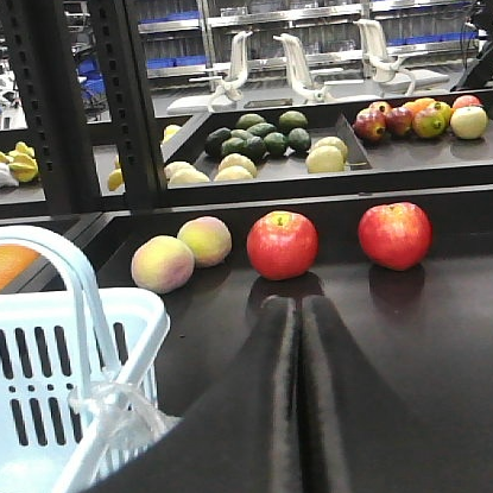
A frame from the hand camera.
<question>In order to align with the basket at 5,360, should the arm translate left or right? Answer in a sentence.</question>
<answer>The side of the gripper that the basket at 5,360 is on is the left.</answer>
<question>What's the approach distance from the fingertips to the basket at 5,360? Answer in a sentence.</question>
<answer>For the fingertips to be even with the basket at 5,360, the arm must advance 307 mm.</answer>
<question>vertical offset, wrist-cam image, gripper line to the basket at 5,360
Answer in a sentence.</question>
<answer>In the end effector frame, the vertical misalignment between the approach axis and the basket at 5,360 is 231 mm down.</answer>
